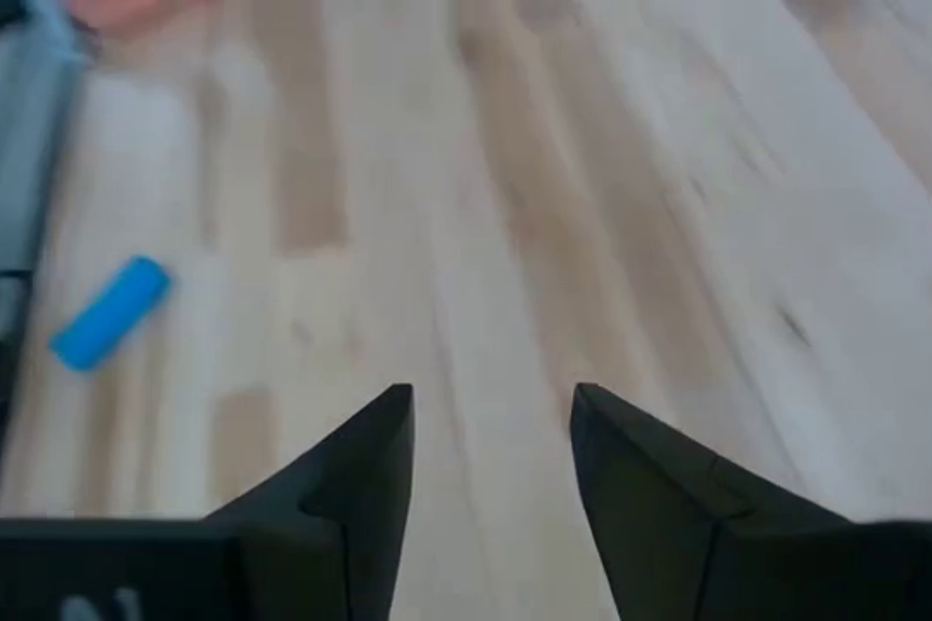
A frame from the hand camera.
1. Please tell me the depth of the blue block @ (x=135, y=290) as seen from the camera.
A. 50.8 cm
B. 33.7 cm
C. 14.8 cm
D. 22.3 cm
B
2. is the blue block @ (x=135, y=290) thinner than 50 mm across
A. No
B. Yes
B
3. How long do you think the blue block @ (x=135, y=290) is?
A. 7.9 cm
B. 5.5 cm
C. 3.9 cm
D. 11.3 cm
A
